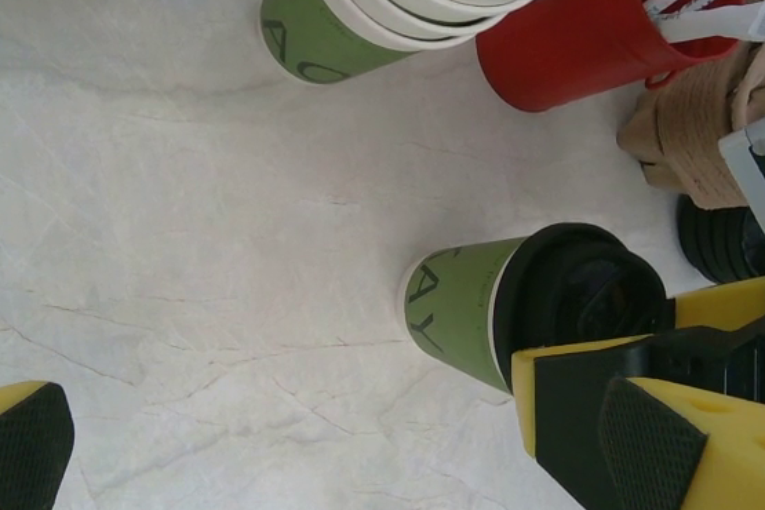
[INFO] the coffee cup seen at (456, 299) distance (gripper tips): 18 centimeters.
